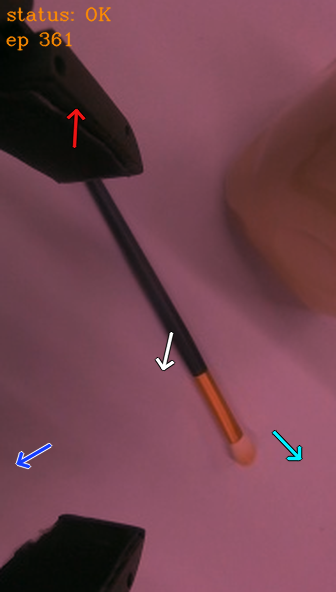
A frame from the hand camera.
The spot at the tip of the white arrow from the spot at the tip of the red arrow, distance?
Around 0.116 m, point to point.
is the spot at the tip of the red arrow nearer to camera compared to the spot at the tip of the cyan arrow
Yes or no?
yes
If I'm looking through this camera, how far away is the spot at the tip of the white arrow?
Around 0.163 m.
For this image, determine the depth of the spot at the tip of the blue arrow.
The spot at the tip of the blue arrow sits about 0.153 m away.
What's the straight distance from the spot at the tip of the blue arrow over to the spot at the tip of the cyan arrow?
My estimate is 0.127 m.
